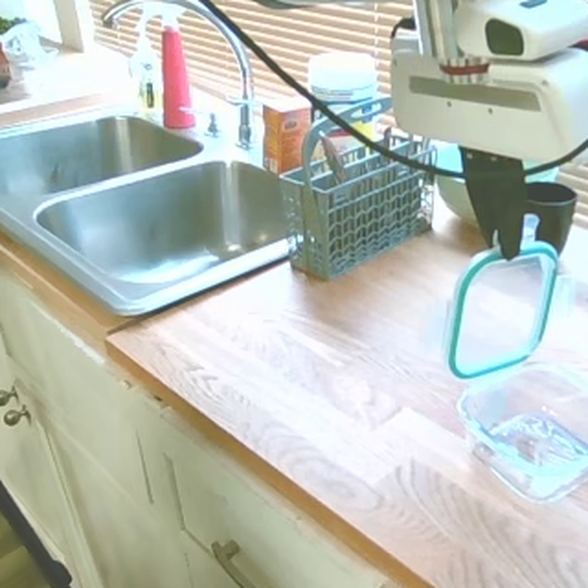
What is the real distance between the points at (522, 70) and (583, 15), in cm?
5.2
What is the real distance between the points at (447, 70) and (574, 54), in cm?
9.8
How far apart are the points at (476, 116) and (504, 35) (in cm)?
8.5
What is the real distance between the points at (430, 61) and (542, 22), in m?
0.12
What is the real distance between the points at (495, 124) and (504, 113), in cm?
1.4
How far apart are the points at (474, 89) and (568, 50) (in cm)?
8.5
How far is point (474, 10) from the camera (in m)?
0.48
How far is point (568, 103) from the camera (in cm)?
47.3
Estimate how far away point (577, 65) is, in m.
0.47
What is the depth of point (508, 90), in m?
0.52
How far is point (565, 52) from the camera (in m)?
0.48
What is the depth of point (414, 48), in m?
0.57
